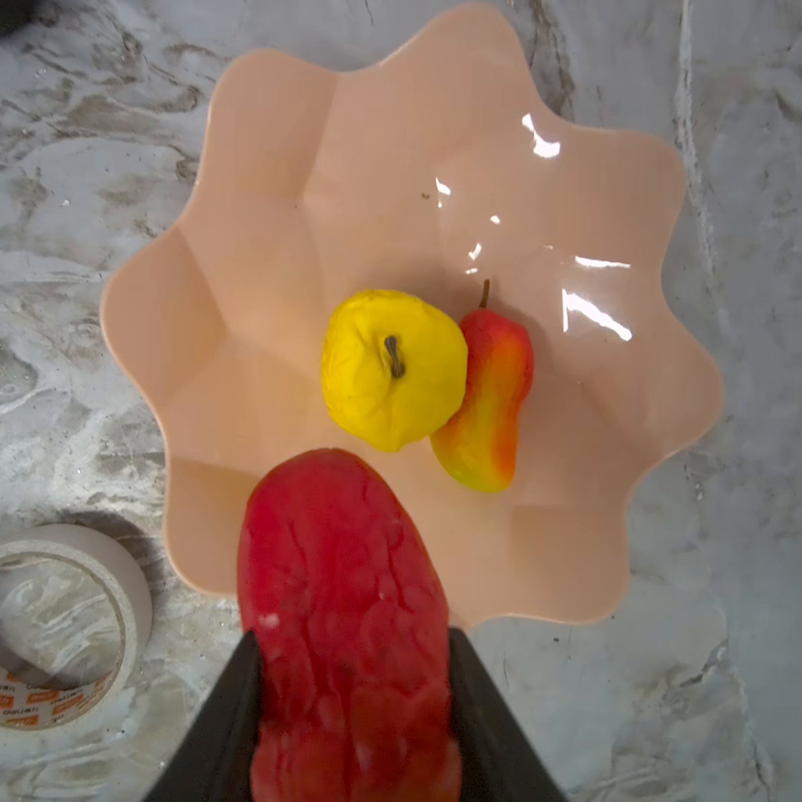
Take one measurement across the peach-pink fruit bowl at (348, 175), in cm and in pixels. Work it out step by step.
Physical span ~ 23.1 cm
Edges: (134, 383), (662, 289)
Apparent span = sqrt((662 - 134)**2 + (383 - 289)**2) = 536 px
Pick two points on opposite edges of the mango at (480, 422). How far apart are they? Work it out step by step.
Physical span ~ 7.6 cm
Edges: (465, 484), (506, 317)
Apparent span = sqrt((506 - 465)**2 + (484 - 317)**2) = 172 px
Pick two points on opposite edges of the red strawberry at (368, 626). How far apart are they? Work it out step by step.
Physical span ~ 3.5 cm
Edges: (256, 634), (447, 621)
Apparent span = sqrt((447 - 256)**2 + (634 - 621)**2) = 191 px
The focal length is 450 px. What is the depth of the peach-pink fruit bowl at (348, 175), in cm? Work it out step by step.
Distance from the camera = focal length * physical span / apparent span = 450 * 23.1 / 536 = 19.4 cm
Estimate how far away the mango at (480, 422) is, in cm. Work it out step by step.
Distance from the camera = focal length * physical span / apparent span = 450 * 7.6 / 172 = 19.9 cm
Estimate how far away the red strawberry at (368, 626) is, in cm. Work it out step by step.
Distance from the camera = focal length * physical span / apparent span = 450 * 3.5 / 191 = 8.2 cm
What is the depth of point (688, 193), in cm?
26.0
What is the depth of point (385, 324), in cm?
18.0
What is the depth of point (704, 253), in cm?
26.3
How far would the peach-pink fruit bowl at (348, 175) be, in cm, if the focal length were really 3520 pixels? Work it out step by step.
Distance from the camera = focal length * physical span / apparent span = 3520 * 23.1 / 536 = 151.7 cm
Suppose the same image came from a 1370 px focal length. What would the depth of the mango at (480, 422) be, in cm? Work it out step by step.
Distance from the camera = focal length * physical span / apparent span = 1370 * 7.6 / 172 = 60.5 cm
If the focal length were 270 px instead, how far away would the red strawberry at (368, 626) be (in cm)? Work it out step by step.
Distance from the camera = focal length * physical span / apparent span = 270 * 3.5 / 191 = 4.9 cm
